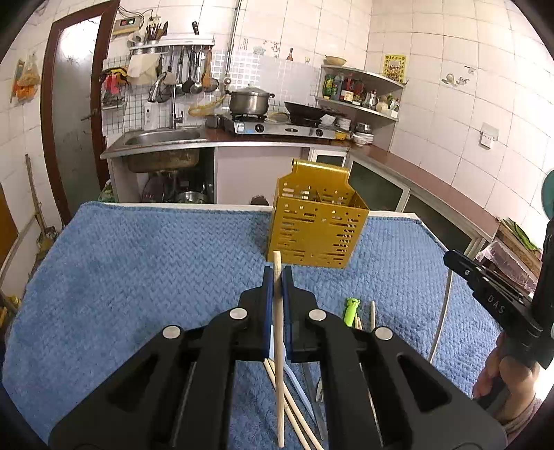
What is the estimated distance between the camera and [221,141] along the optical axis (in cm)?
102.5

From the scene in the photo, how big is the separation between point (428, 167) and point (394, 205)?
64.0 cm

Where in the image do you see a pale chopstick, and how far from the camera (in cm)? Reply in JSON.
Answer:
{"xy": [278, 346], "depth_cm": 10.5}

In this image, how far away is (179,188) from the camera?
55.46 inches

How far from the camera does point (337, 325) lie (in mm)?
67

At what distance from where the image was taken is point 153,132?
1122 millimetres

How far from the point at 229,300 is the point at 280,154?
1098 mm

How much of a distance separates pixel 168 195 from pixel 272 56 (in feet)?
4.319

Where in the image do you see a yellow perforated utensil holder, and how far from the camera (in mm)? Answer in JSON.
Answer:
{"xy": [317, 227], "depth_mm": 339}

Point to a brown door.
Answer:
(72, 114)

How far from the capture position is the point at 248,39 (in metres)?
1.159

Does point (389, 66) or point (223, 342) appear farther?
point (389, 66)

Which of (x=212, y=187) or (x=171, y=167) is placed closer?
(x=171, y=167)

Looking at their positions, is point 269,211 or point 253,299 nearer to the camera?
point 253,299

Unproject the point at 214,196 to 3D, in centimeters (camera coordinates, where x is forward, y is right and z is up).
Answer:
(120.6, -36.2, 14.1)

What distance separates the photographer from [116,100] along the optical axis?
35.78 inches

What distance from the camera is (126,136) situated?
1.046 meters

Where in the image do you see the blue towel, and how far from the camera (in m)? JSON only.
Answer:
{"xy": [155, 260], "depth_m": 0.330}

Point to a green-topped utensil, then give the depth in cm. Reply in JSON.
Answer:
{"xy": [351, 309], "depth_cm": 29.8}

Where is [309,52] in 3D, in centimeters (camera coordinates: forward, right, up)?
(139.7, 27.8, 143.2)

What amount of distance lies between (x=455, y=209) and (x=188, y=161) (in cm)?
142.1

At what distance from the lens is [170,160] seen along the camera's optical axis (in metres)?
1.017
